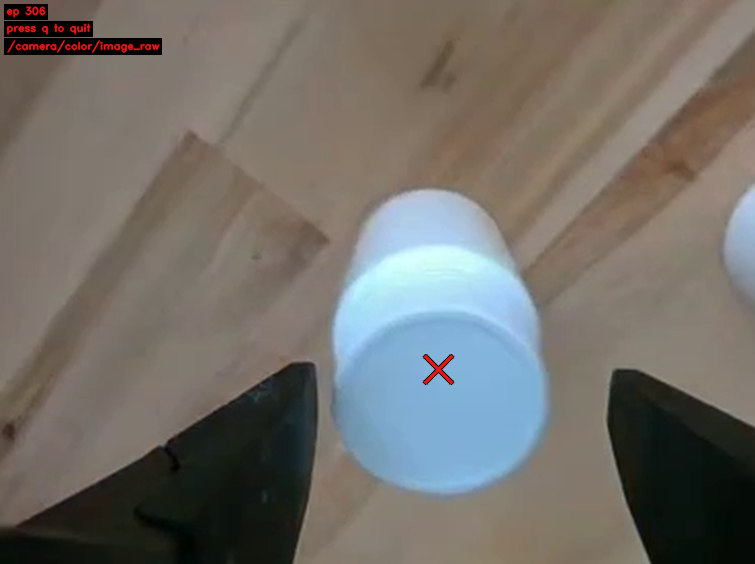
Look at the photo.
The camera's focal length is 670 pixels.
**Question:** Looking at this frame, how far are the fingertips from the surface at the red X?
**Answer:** 0.6 inches

